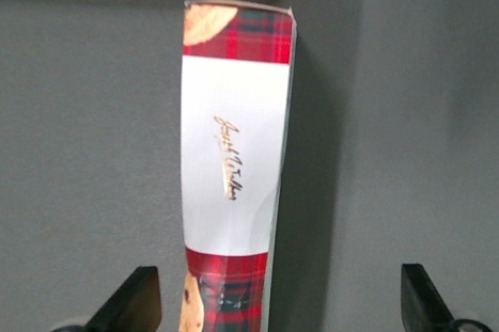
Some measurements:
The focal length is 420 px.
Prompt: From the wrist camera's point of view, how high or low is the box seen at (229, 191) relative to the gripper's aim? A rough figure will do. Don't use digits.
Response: three centimetres up

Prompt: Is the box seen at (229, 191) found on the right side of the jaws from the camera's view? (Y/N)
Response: N

